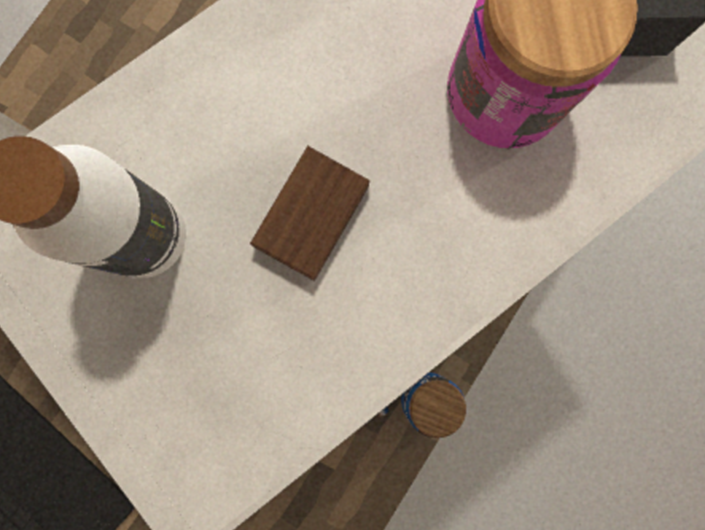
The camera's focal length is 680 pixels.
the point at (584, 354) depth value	142.4 centimeters
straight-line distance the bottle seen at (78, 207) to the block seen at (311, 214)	12.7 centimeters
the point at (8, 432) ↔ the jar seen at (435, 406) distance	48.7 centimeters
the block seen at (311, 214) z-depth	35.3 centimeters
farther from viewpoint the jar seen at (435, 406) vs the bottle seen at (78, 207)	The jar
